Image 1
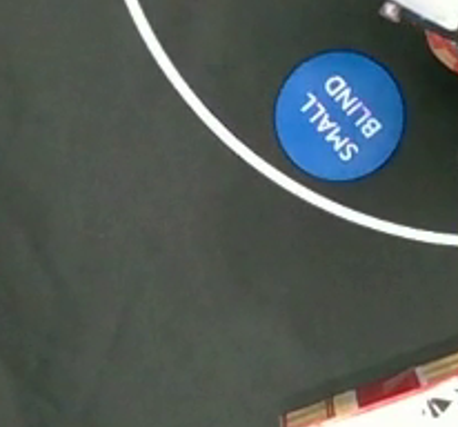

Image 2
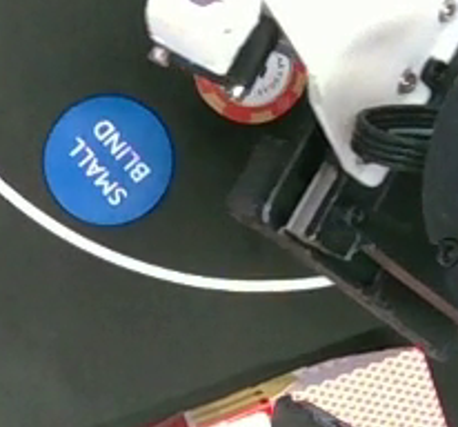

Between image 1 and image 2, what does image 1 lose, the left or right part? Right
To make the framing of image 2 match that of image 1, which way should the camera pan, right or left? Left
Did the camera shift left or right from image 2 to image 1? Left
